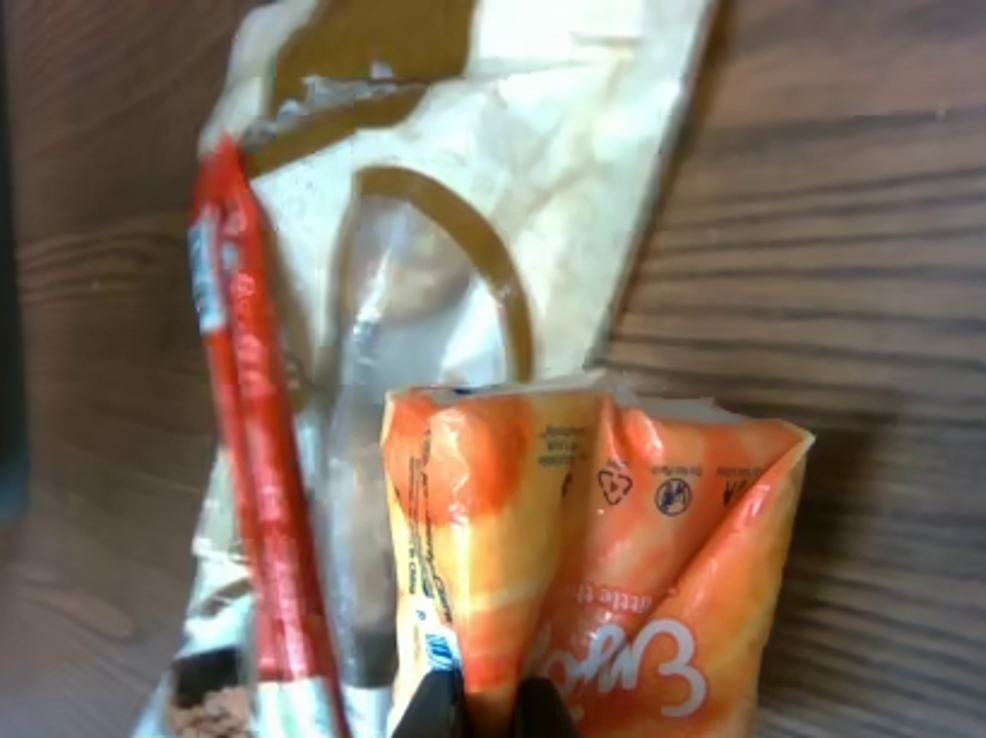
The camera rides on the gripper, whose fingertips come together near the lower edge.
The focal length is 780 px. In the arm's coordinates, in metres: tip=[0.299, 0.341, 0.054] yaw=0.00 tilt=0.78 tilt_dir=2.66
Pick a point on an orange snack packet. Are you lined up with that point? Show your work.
Orange snack packet: pixel (636, 566)
Where the gripper would land if lowered vertically: (727, 598)
Gap right in the image ≈ 0.009 m (as if seen from straight overhead; perspective puts the point's pixel left of the landing spot)
Gap up in the image ≈ 0.018 m
Image right, in the arm's axes = (cos(yaw), sin(yaw)) = (cos(0.00), sin(0.00)) = (1.000, 0.000)
Image up, in the arm's axes = (-sin(yaw), cos(yaw)) = (0.000, 1.000)
Move = gap right · image right + gap up · image up = 0.009 · (1.000, 0.000) + 0.018 · (0.000, 1.000) = (0.009, 0.018) m
Target = tip + move = (0.299, 0.341) + (0.009, 0.018) = (0.308, 0.359) m
Length of the move = √(0.009² + 0.018²) = 0.02012 m
Lined up (within 0.02 m)? 0.02012 ≥ 0.02, so no
